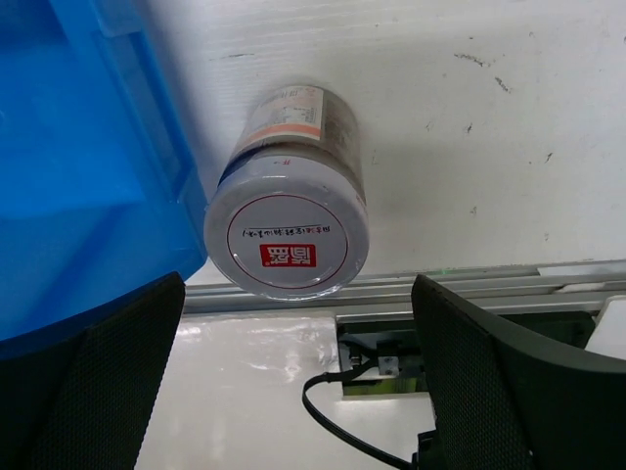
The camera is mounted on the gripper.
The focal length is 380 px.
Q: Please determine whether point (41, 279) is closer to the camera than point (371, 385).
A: Yes
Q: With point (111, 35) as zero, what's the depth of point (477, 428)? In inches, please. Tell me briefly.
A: Approximately -2.0 inches.
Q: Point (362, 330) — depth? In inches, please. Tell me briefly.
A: Estimated at 12.3 inches.
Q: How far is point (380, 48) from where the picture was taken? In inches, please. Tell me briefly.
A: Close to 7.2 inches.
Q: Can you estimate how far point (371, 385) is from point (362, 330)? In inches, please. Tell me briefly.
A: Looks like 3.2 inches.
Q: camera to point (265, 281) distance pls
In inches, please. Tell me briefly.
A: Maybe 6.0 inches.
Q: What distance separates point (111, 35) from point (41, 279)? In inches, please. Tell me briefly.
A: It's about 5.2 inches.
